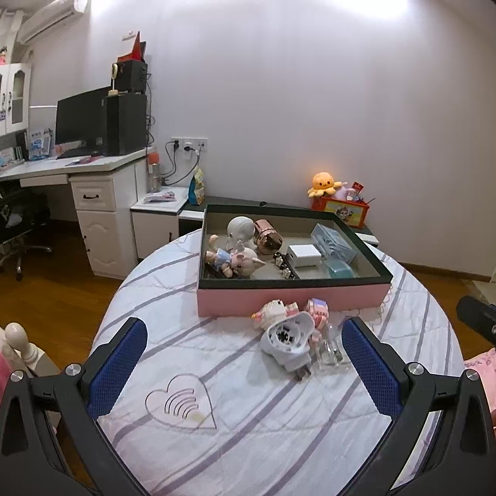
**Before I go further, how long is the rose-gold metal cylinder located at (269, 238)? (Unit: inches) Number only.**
2.7

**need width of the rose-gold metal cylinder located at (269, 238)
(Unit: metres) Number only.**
0.042

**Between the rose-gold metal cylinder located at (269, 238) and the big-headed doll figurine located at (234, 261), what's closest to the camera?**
big-headed doll figurine

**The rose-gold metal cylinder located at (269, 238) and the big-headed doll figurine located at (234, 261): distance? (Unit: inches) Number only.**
4.0

